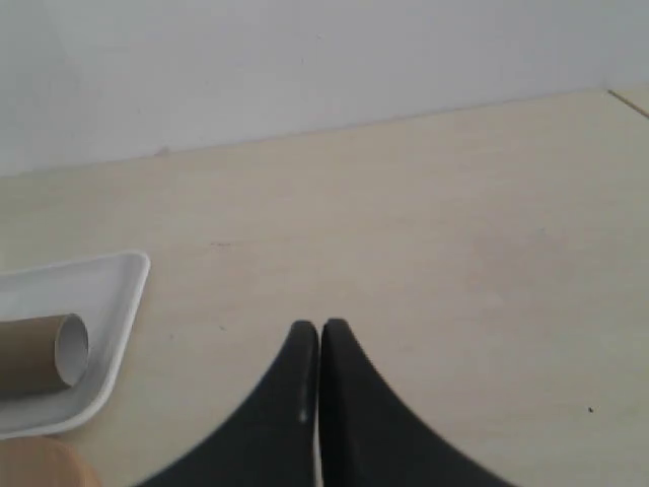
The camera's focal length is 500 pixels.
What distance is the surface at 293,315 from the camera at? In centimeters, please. 38.6 cm
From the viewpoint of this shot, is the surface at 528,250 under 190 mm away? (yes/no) no
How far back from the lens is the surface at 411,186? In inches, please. 20.5 in
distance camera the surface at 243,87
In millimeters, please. 640 mm
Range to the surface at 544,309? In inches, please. 13.8 in
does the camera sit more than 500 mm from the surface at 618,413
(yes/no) no
